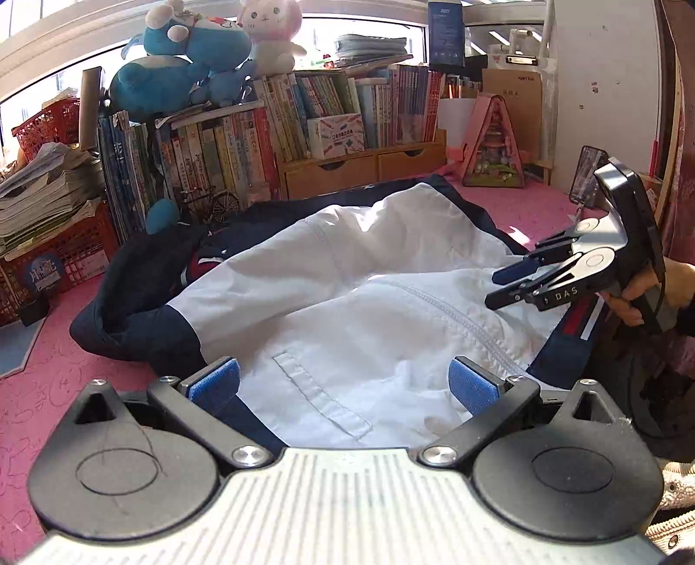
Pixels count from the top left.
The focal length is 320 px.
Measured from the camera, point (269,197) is 658 millimetres away.
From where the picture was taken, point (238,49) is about 506 millimetres away.
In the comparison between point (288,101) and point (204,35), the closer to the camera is point (204,35).
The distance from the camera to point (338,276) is 391 millimetres.
